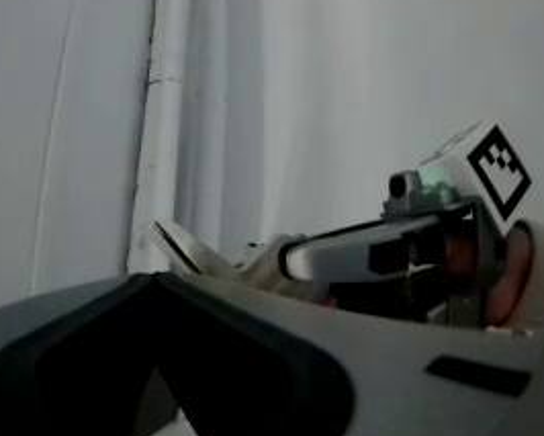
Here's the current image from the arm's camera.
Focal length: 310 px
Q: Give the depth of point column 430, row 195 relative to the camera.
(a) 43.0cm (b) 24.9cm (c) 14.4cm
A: b
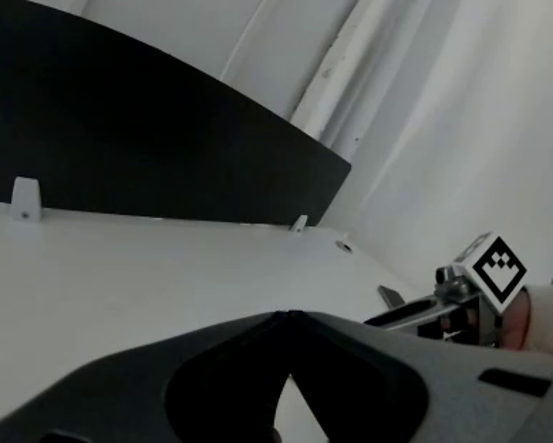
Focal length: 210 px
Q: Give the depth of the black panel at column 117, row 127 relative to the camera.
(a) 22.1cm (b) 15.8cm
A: a
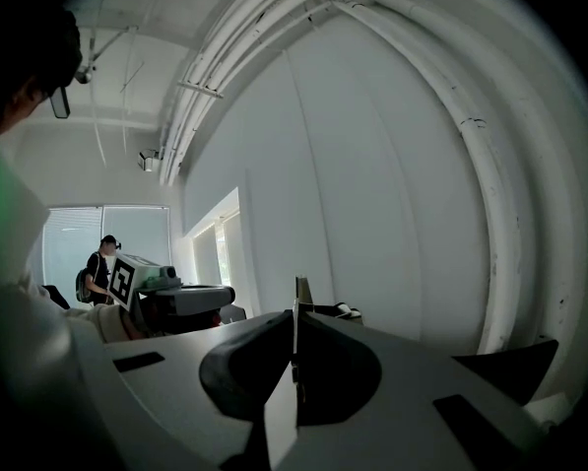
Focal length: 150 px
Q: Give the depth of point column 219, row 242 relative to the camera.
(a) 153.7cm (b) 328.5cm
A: a
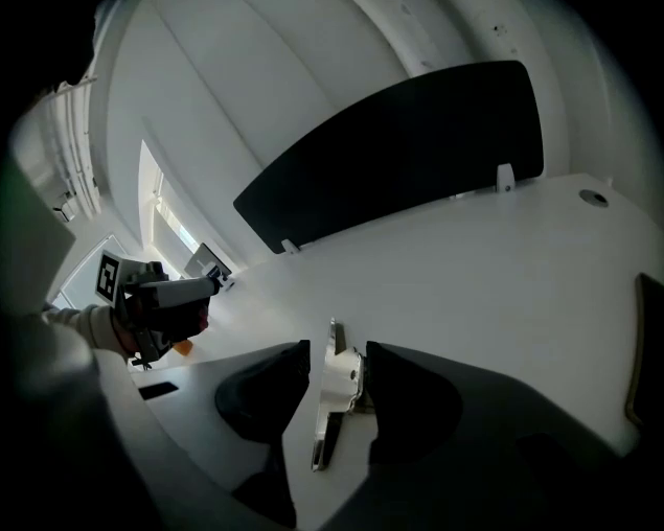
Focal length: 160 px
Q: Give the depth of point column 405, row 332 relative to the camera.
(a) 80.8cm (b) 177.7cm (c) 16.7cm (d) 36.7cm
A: c
